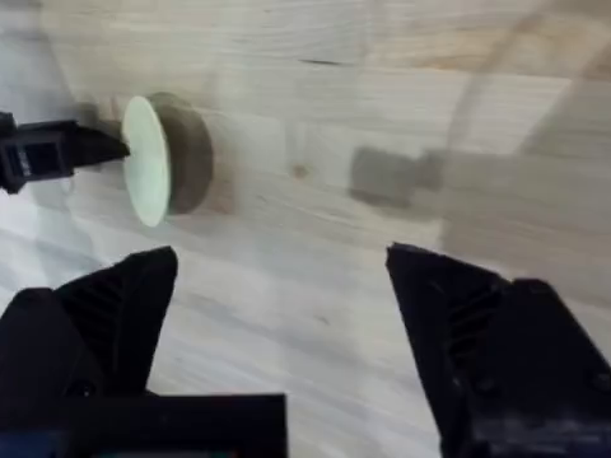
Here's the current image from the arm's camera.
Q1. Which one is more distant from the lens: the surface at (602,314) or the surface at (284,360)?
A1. Between the surface at (602,314) and the surface at (284,360), the object deeper in the scene is the surface at (284,360).

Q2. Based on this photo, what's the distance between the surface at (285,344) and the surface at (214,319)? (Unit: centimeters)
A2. Going straight from the surface at (285,344) to the surface at (214,319) covers 8.0 cm.

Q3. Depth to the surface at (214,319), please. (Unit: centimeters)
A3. In this image, the depth of the surface at (214,319) is roughly 46.3 cm.

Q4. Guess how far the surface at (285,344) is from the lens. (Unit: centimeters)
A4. The camera is separated from the surface at (285,344) by 43.3 cm.

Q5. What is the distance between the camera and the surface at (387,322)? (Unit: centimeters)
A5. The distance between the lens and the surface at (387,322) is 38.2 cm.

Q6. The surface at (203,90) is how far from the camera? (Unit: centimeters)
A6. The camera sees the surface at (203,90) at a depth of 39.4 cm.

